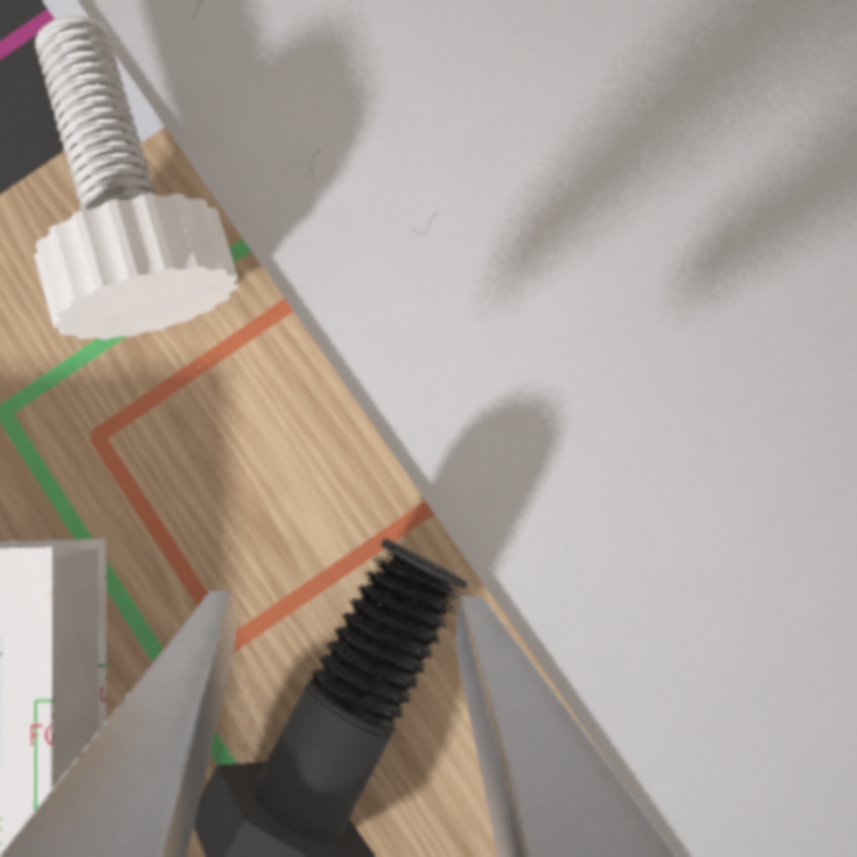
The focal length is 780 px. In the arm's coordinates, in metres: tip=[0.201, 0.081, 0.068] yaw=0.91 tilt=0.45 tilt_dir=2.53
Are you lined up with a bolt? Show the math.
Bolt: pixel (334, 723)
Where the gripper would land: (350, 582)
Offset right in the image ≈ -0.003 m
Offset up in the image ≈ -0.024 m
Image right, in the arm's axes = (cos(yaw), sin(yaw)) = (cos(0.91), sin(0.91)) = (0.614, 0.790)
Image up, in the arm's axes = (-sin(yaw), cos(yaw)) = (-0.790, 0.614)
Move = offset right × image right + offset up × image up = -0.003 × (0.614, 0.790) + (-0.024) × (-0.790, 0.614) = (0.017, -0.017) m
Target = tip + move = (0.201, 0.081) + (0.017, -0.017) = (0.218, 0.064) m
Length of the move = √(0.017² + (-0.017)²) = 0.024 m
Lined up (within 0.02 m)? 0.024 ≥ 0.02, so no
